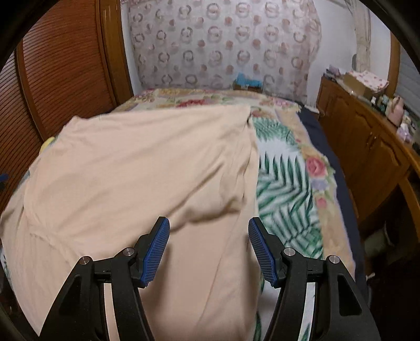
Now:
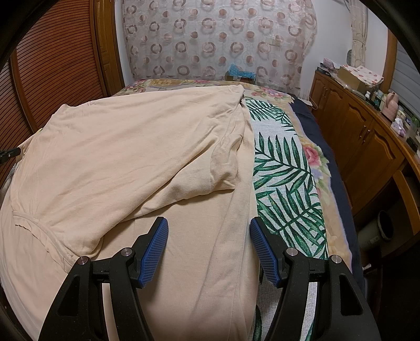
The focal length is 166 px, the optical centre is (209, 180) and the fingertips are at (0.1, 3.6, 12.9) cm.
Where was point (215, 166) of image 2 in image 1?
[223, 190]
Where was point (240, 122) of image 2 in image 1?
[247, 146]
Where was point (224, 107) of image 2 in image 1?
[232, 130]
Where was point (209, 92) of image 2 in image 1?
[217, 112]
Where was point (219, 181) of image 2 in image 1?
[227, 203]
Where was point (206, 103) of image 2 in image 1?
[215, 125]
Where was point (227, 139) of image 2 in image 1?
[235, 163]
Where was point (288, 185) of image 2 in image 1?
[289, 205]
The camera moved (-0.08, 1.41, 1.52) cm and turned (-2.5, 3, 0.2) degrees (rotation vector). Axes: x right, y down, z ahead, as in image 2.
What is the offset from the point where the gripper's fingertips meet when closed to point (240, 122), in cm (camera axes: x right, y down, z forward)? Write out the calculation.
Same point in image 1: (247, 146)
Lens distortion: too large to triangulate
Depth ≈ 19.5 cm
Right of the camera ≈ 3.8 cm
Down from the camera ≈ -7.2 cm
From the fingertips = (right, down, depth) - fingertips = (3.8, -7.2, 19.5) - (0.1, 3.6, 12.9) = (3.7, -10.8, 6.6) cm
If I closed now, would that point be between the fingertips? no
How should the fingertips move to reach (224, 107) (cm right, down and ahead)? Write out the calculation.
Same point in image 1: (232, 130)
Lens distortion: too large to triangulate
Depth ≈ 21.4 cm
Right of the camera ≈ 2.1 cm
Down from the camera ≈ -10.1 cm
From the fingertips = (right, down, depth) - fingertips = (2.1, -10.1, 21.4) - (0.1, 3.6, 12.9) = (2.0, -13.7, 8.5) cm
If I closed now, would that point be between the fingertips? no
